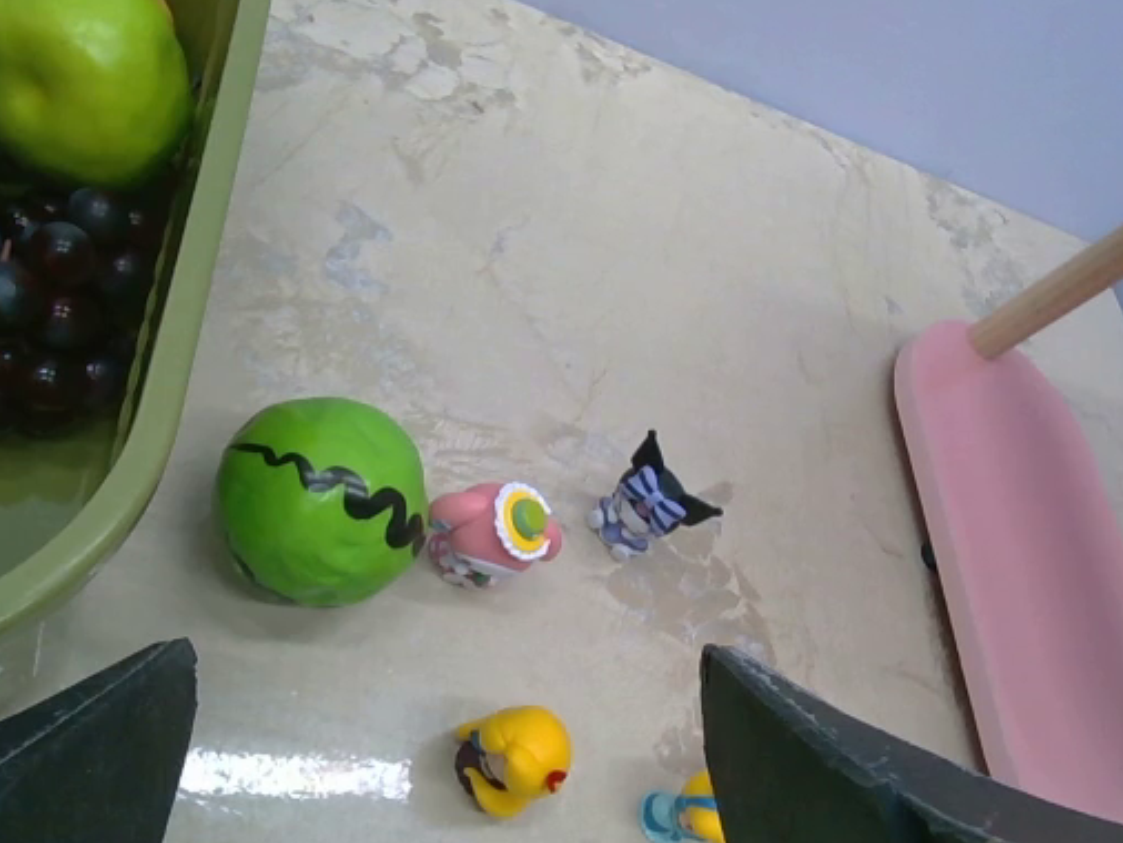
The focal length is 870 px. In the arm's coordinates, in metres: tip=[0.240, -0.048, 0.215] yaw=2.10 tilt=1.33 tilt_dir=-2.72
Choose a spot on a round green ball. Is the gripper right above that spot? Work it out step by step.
Round green ball: pixel (322, 500)
Where the gripper would land: (240, 817)
Offset right in the picture: about 0.003 m
Offset up in the picture: about 0.094 m
Picture right, in the arm's axes = (cos(yaw), sin(yaw)) = (cos(2.10), sin(2.10)) = (-0.505, 0.863)
Picture up, in the arm's axes = (-sin(yaw), cos(yaw)) = (-0.863, -0.505)
Move = offset right * picture right + offset up * picture up = 0.003 * (-0.505, 0.863) + 0.094 * (-0.863, -0.505) = (-0.083, -0.045) m
New position = tip + move = (0.240, -0.048) + (-0.083, -0.045) = (0.157, -0.093) m
Length of the move = sqrt((-0.083)^2 + (-0.045)^2) = 0.094 m
Lined up (within 0.02 m)? 0.094 >= 0.02, so no
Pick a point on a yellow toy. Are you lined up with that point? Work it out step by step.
Yellow toy: pixel (513, 755)
Where the gripper would land: (240, 817)
Offset right in the picture: about 0.087 m
Offset up in the picture: about 0.020 m
Picture right, in the arm's axes = (cos(yaw), sin(yaw)) = (cos(2.10), sin(2.10)) = (-0.505, 0.863)
Picture up, in the arm's axes = (-sin(yaw), cos(yaw)) = (-0.863, -0.505)
Move = offset right * picture right + offset up * picture up = 0.087 * (-0.505, 0.863) + 0.020 * (-0.863, -0.505) = (-0.061, 0.065) m
New position = tip + move = (0.240, -0.048) + (-0.061, 0.065) = (0.179, 0.017) m
Length of the move = sqrt((-0.061)^2 + 0.065^2) = 0.089 m
Lined up (within 0.02 m)? 0.089 >= 0.02, so no
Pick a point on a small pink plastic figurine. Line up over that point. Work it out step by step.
Small pink plastic figurine: pixel (493, 531)
Where the gripper would land: (240, 817)
Offset right in the picture: about 0.078 m
Offset up in the picture: about 0.107 m
Picture right, in the arm's axes = (cos(yaw), sin(yaw)) = (cos(2.10), sin(2.10)) = (-0.505, 0.863)
Picture up, in the arm's axes = (-sin(yaw), cos(yaw)) = (-0.863, -0.505)
Move = offset right * picture right + offset up * picture up = 0.078 * (-0.505, 0.863) + 0.107 * (-0.863, -0.505) = (-0.132, 0.013) m
New position = tip + move = (0.240, -0.048) + (-0.132, 0.013) = (0.108, -0.035) m
Length of the move = sqrt((-0.132)^2 + 0.013^2) = 0.133 m
Lined up before moving (within 0.02 m)? 0.133 >= 0.02, so no
